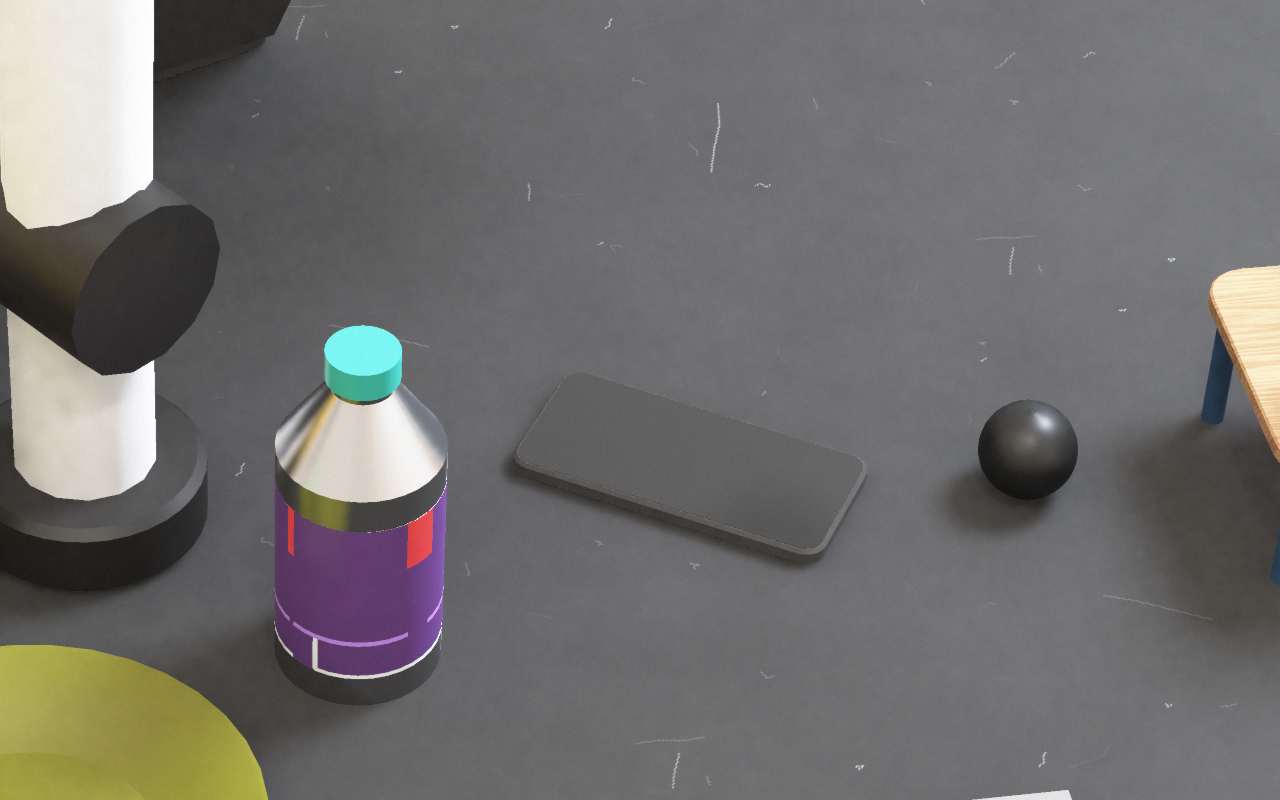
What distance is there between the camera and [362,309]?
2.023 metres

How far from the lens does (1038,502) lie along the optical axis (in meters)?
1.949

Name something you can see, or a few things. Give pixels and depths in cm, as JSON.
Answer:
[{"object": "bottle", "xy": [359, 529], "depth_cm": 177.0}]

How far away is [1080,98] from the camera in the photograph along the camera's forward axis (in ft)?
7.123

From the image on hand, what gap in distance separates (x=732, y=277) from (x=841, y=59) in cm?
17.8

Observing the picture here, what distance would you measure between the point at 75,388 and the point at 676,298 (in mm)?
327

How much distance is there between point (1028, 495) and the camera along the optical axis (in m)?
1.934

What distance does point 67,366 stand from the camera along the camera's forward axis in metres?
1.819

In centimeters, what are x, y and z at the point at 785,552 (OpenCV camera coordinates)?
(6.1, 6.4, 190.9)

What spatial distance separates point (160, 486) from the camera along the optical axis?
1.875 m

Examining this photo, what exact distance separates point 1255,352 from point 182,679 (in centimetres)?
47.3

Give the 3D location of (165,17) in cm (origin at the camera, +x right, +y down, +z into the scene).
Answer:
(-21.8, -17.5, 207.7)

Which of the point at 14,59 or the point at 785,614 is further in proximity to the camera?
the point at 785,614

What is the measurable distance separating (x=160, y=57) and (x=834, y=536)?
1.393 ft

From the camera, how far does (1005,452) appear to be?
1.924 m

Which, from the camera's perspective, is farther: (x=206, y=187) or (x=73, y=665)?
(x=206, y=187)

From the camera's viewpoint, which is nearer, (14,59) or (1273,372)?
(14,59)

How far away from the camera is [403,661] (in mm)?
1826
